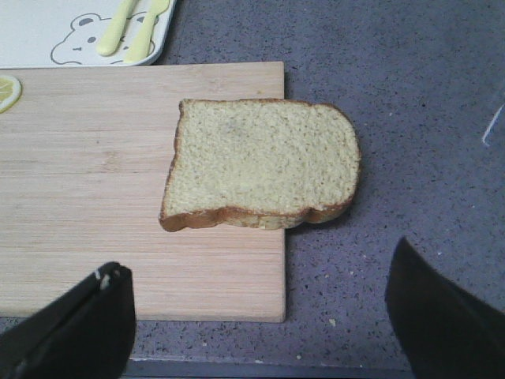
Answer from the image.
the bread observed depth: 28.5 centimeters
lateral correction for the bread: 0.8 centimeters right
